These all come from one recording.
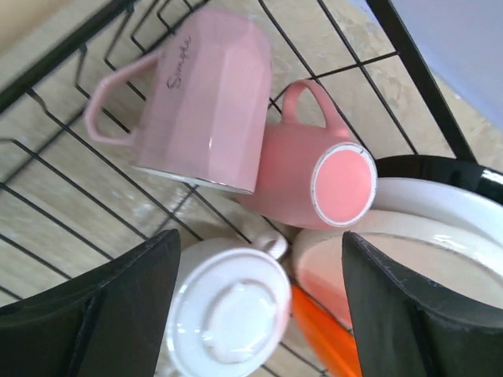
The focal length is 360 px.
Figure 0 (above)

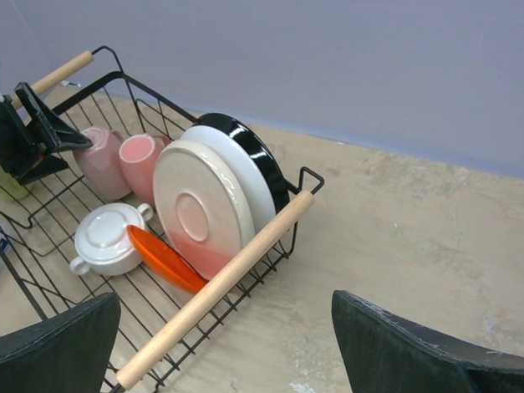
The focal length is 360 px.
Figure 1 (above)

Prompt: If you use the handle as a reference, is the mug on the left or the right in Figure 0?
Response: Left.

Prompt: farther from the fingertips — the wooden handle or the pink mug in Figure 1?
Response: The pink mug.

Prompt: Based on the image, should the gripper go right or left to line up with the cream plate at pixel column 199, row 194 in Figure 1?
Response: Left.

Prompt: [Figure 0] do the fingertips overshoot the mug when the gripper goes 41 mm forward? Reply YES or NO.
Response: NO.

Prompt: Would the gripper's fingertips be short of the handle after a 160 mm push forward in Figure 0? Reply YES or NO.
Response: NO.

